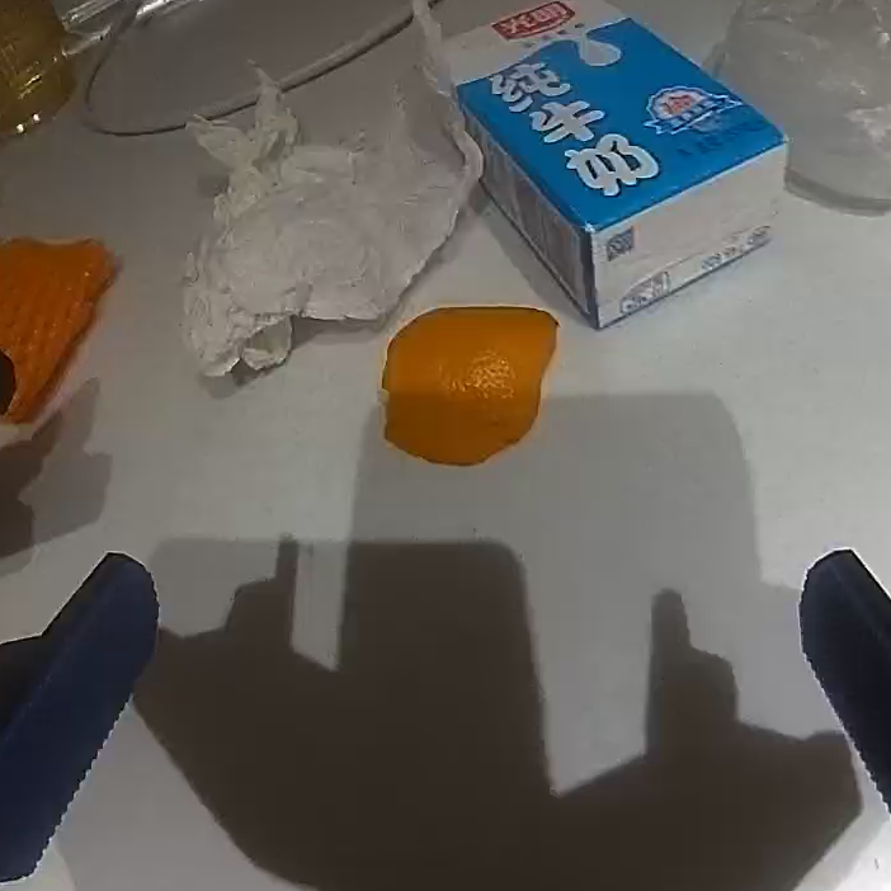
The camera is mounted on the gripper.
Determine whether the orange peel near (470, 382) is narrower than 30 mm. Reply YES or NO.
NO
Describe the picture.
A gripper with dark blue fingers hovers over a white surface holding a piece of orange peel, a crumpled white tissue, a blue and white milk carton, an orange netted item and some clear plastic.
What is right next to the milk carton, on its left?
A crumpled white tissue
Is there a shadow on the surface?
Yes, a large dark shadow falls across the surface.
